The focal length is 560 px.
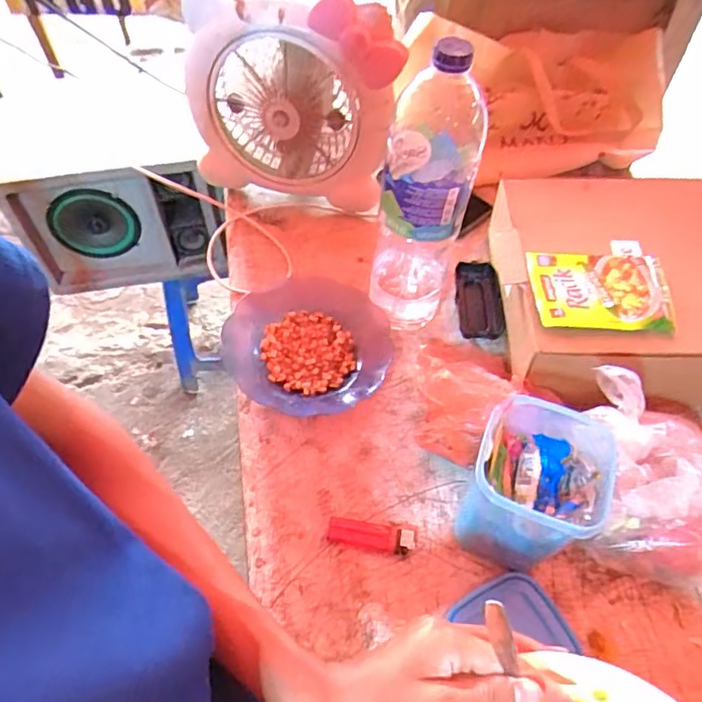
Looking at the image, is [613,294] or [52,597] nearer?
[52,597]

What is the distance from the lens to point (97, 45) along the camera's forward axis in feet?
5.483

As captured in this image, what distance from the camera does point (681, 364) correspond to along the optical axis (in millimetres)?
544

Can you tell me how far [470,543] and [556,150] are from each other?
617 millimetres

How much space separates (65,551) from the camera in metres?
0.247

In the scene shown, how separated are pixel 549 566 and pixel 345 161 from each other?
53.7 centimetres

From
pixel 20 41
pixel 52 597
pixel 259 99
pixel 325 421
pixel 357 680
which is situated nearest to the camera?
pixel 52 597

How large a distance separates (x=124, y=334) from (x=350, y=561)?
141.8 centimetres

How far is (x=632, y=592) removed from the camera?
1.681ft

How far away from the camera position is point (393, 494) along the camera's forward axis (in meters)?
0.559

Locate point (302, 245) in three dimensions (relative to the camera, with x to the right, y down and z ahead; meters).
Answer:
(-0.066, -0.144, 0.763)

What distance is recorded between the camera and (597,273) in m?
0.589

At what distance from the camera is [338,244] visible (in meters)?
0.760

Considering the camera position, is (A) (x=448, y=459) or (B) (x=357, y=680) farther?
(A) (x=448, y=459)

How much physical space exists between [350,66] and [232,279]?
0.282 m

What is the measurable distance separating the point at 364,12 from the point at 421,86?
9.47 inches

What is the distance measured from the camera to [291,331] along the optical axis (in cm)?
65.1

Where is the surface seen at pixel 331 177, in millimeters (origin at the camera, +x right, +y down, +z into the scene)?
(-26, -234, 752)

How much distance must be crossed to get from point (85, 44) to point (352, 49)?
57.62 inches

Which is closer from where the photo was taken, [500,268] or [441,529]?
[441,529]

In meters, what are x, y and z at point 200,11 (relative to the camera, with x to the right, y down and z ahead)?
(-0.175, -0.395, 0.650)

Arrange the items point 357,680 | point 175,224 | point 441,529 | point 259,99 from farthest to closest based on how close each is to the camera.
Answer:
point 175,224
point 259,99
point 441,529
point 357,680

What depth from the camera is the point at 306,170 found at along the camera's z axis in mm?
773
